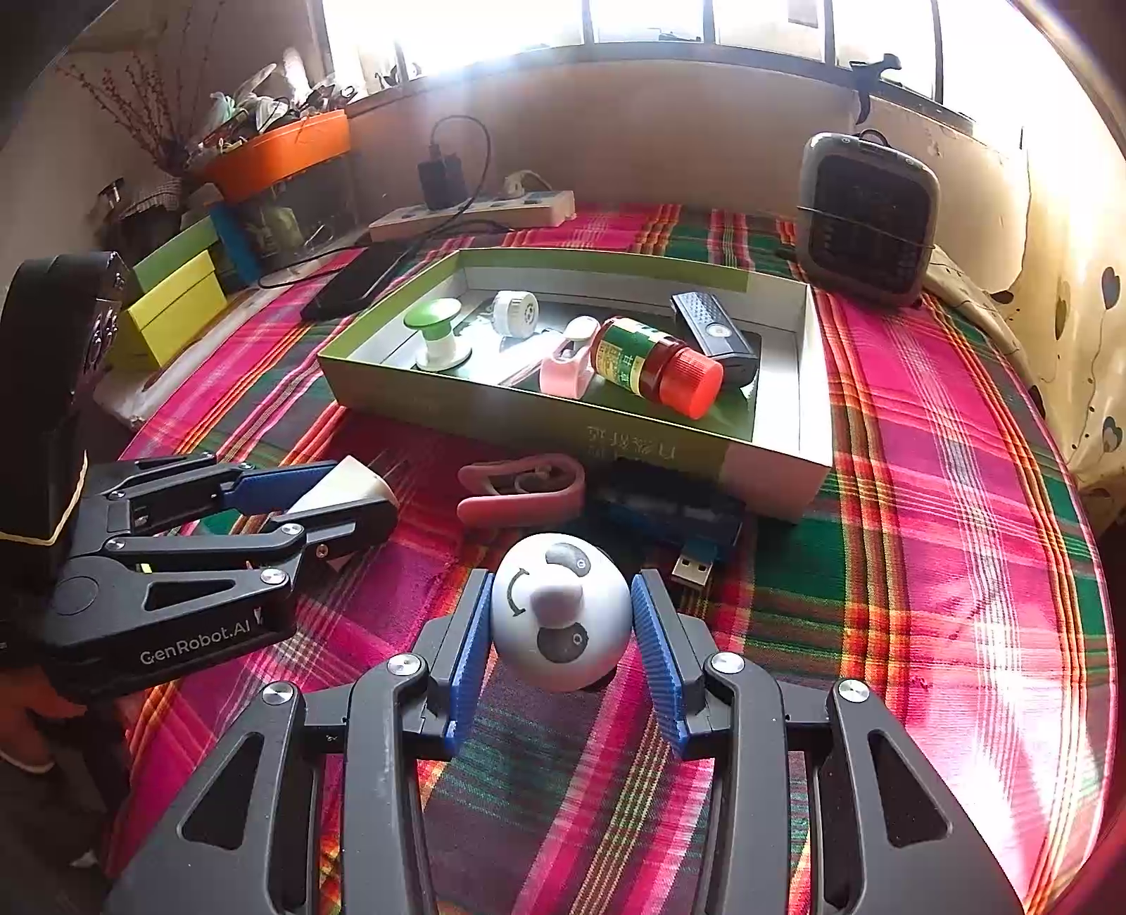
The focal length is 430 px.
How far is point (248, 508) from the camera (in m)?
0.144
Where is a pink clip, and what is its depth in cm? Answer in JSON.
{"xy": [549, 484], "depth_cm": 16.0}
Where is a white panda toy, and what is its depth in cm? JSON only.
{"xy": [561, 598], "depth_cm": 10.1}
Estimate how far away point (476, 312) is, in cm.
27.8
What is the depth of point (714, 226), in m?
0.382
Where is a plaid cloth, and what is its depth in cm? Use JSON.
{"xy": [913, 579], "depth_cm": 12.5}
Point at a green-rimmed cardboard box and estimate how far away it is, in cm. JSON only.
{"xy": [369, 367], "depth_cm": 18.4}
